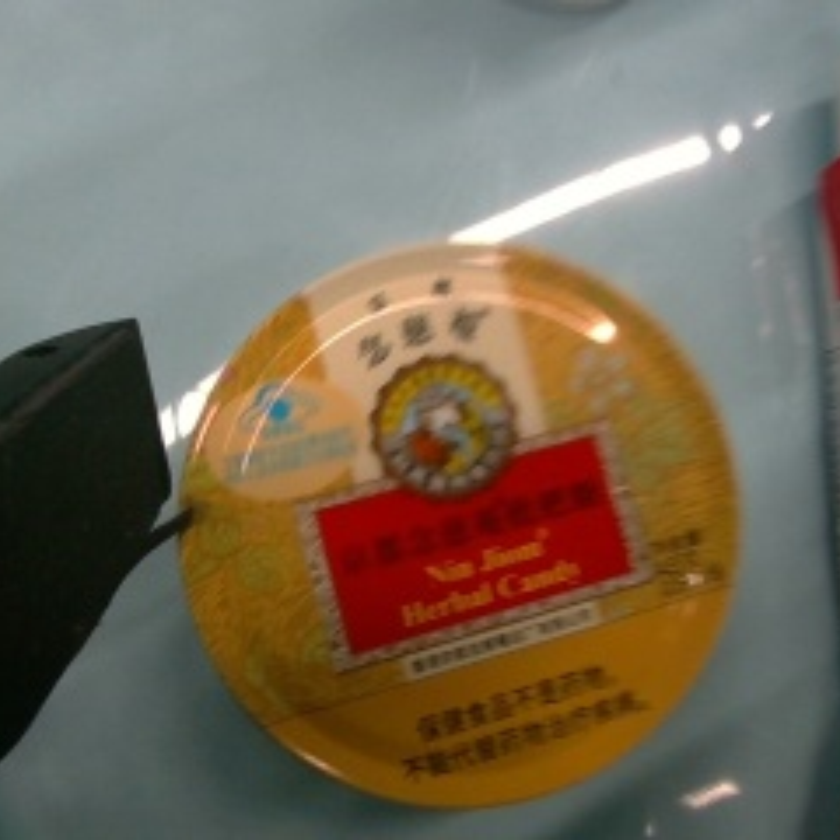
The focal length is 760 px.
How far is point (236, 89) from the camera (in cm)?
12.3
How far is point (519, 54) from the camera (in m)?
0.126
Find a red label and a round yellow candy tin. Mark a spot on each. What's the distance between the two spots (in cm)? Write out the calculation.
Red label: at (442, 565), depth ≈ 9.4 cm
Round yellow candy tin: at (463, 498), depth ≈ 9.5 cm
Offset across the image ≈ 0.8 cm
Depth offset = 9.5 − 9.4 = 0.1 cm
Distance = √(offset across the image² + depth offset²) = √(0.8² + 0.1²) = 0.8 cm
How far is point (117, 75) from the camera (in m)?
0.123
